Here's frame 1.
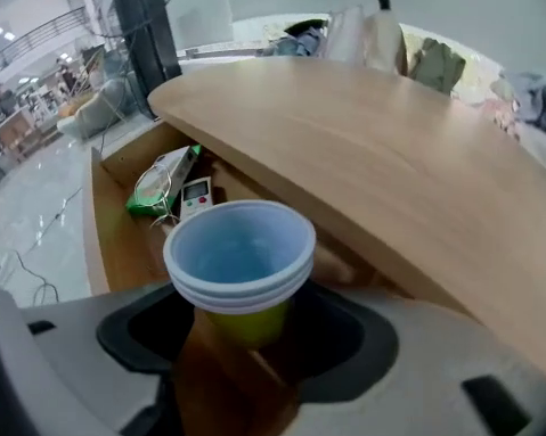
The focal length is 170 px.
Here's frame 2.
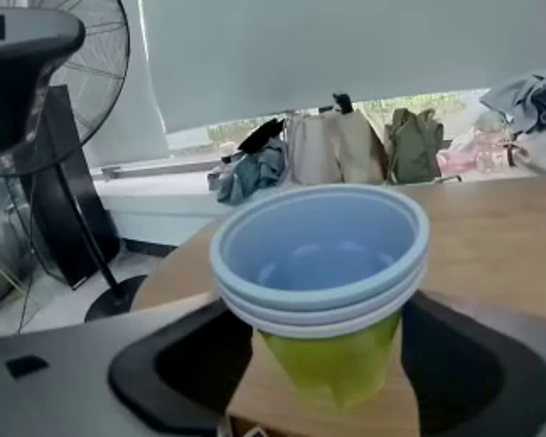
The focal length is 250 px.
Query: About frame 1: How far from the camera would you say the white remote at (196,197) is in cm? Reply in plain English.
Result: From the look of it, the white remote at (196,197) is 18.0 cm from the camera.
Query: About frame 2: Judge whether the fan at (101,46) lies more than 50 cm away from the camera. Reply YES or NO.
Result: YES
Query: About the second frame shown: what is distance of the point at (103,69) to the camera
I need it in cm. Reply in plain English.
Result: In camera coordinates, the point at (103,69) has a depth of 74.5 cm.
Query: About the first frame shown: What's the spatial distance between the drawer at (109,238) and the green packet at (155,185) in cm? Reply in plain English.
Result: The direct distance between the drawer at (109,238) and the green packet at (155,185) works out to 10.1 cm.
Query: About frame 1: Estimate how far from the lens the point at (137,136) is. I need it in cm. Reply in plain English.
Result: The range from the camera to the point at (137,136) is 18.7 cm.
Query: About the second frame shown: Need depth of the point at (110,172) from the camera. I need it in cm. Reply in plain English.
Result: Relative to the camera, the point at (110,172) sits at a depth of 178.5 cm.
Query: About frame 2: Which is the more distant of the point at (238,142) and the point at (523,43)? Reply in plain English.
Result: Depth comparison of the point at (238,142) and the point at (523,43): the farther is the point at (238,142).
